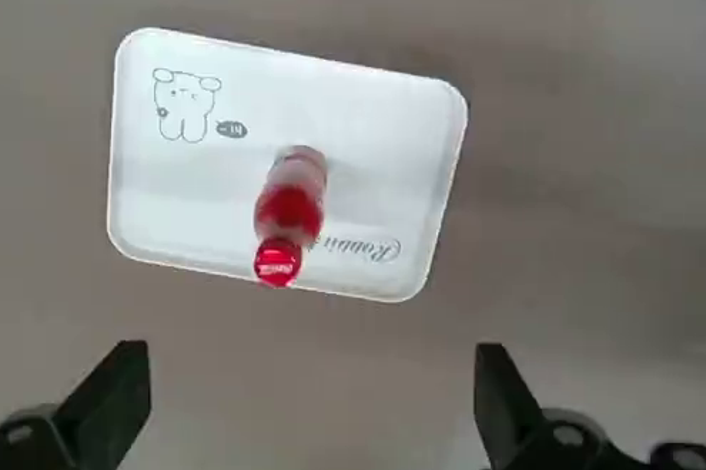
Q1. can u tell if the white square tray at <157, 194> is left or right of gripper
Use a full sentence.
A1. To reach the white square tray at <157, 194>, the hand has to go left.

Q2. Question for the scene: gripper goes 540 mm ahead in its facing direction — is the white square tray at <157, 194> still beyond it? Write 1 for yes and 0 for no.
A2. 0

